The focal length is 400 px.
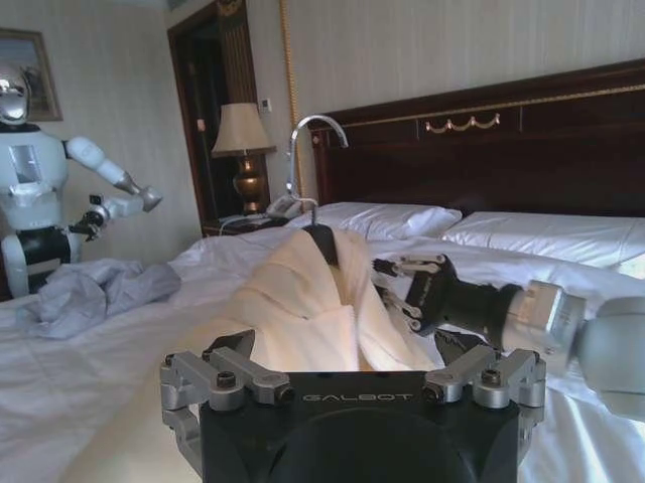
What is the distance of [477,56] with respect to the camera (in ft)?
5.610

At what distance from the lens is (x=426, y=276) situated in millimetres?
436

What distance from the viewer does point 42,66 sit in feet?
9.461

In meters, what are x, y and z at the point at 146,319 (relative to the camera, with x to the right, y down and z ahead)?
(-0.499, 0.204, 1.107)

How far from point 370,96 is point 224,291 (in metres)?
1.413

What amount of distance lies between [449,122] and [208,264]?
1255mm

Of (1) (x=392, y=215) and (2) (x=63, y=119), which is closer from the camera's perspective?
(1) (x=392, y=215)

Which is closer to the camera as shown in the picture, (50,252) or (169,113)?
(50,252)

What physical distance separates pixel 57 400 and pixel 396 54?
1.957 m

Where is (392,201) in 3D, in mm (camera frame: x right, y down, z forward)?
(368, -246, 2158)

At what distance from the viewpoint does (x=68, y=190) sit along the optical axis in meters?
3.111

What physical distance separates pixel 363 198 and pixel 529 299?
1.993m

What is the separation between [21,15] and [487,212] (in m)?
3.388

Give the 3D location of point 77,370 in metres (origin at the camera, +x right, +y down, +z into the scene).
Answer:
(-0.534, 0.268, 0.848)

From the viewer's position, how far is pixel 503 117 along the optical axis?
5.383 feet

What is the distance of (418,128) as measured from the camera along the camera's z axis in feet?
6.334

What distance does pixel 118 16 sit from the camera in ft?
10.500

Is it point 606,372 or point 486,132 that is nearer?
point 606,372

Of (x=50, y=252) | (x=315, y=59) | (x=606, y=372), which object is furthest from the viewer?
(x=315, y=59)

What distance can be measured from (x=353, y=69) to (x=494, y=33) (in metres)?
0.772

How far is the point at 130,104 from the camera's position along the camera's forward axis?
10.950ft

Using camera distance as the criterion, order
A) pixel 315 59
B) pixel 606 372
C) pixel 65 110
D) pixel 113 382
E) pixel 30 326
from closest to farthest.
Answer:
pixel 606 372
pixel 113 382
pixel 30 326
pixel 315 59
pixel 65 110

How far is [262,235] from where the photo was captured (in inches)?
68.88
